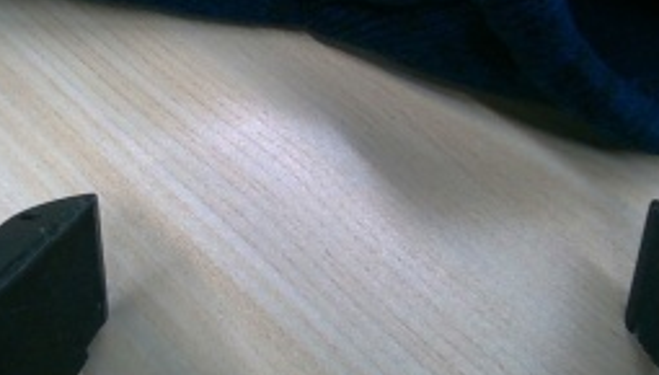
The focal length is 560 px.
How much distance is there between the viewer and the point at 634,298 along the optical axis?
0.091m

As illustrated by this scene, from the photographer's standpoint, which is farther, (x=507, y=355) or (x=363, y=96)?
(x=363, y=96)

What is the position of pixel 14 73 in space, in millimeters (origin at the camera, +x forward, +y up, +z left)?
(121, 25, 70)

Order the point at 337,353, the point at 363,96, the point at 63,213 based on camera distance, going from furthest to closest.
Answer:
the point at 363,96, the point at 337,353, the point at 63,213

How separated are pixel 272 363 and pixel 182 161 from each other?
0.143ft

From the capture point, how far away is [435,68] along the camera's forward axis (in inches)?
4.67

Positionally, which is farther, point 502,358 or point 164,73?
point 164,73

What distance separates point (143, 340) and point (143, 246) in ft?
0.057

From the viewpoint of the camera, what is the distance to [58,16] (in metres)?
0.128

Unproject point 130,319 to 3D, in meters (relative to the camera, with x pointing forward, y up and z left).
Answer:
(0.099, -0.023, 0.036)

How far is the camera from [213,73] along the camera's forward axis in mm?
122

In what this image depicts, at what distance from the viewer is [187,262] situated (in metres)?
0.104

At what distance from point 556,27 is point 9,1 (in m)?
0.121

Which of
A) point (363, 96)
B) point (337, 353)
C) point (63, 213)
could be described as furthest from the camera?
point (363, 96)

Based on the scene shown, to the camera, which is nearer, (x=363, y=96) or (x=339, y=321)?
(x=339, y=321)

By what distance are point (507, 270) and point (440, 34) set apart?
0.048 meters

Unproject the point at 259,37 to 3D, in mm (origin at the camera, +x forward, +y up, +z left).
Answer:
(126, 34, 16)

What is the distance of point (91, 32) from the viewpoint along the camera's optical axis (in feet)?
0.413

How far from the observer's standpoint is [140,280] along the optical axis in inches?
4.03

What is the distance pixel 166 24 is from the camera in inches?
5.01

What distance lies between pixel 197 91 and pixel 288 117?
0.021 metres

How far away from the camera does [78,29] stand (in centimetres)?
12.6

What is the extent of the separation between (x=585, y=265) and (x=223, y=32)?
90 mm
